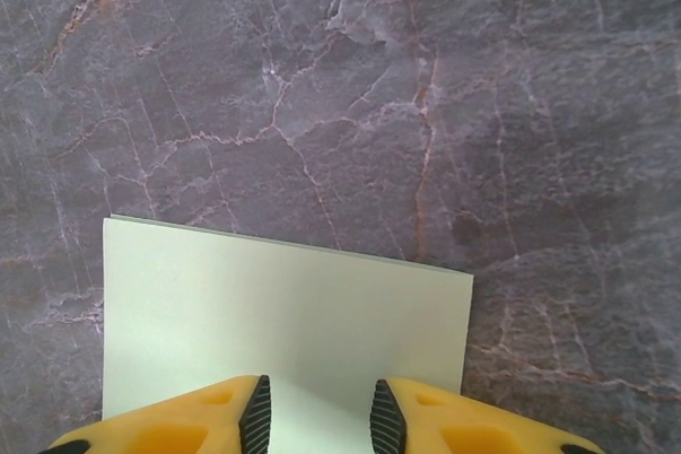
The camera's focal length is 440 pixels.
What is the lateral distance, with direction, from the gripper tips to the paper at 204,308?
1.2in left.
How far above or below the gripper's pointing line does the paper at 204,308 sit in the in-hand camera?
0.3in up.
0.4in forward along the gripper axis — would that still leave it short of the paper at 204,308? Return a boolean.
True
